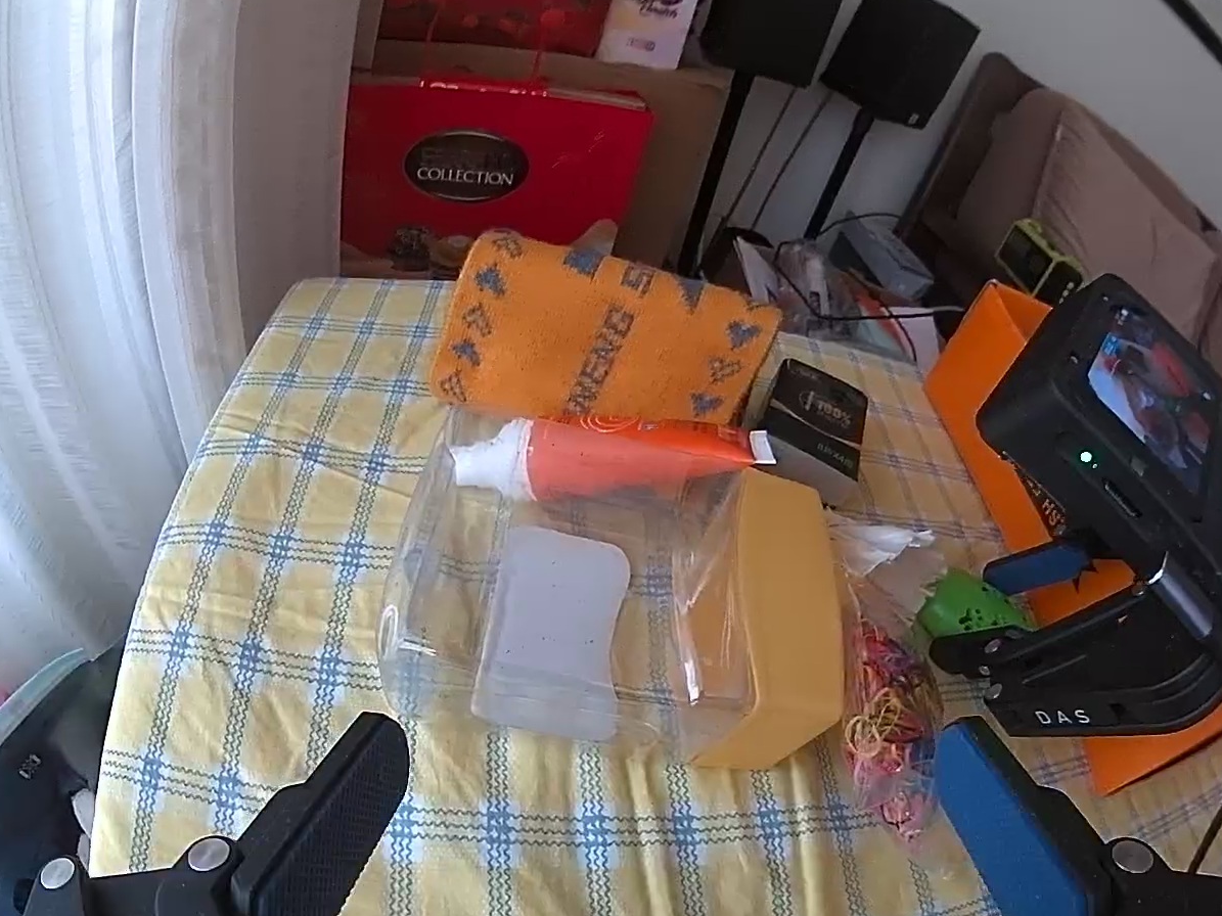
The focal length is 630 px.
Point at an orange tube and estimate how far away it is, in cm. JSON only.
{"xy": [624, 459], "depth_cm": 21.8}
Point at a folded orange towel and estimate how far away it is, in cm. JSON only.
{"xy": [602, 339], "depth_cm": 24.2}
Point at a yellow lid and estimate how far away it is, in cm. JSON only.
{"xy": [791, 624], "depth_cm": 17.1}
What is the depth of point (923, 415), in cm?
38.4
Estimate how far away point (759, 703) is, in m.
0.158
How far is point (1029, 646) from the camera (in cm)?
18.8
